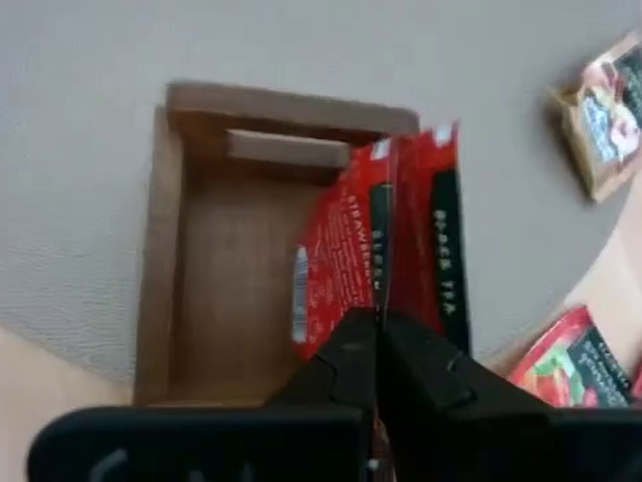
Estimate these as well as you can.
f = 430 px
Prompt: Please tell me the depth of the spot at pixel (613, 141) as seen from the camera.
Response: 8.1 inches

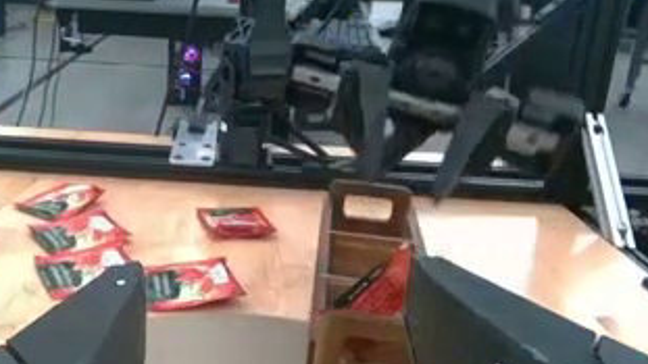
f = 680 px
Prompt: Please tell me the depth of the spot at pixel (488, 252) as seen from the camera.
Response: 25.8 inches

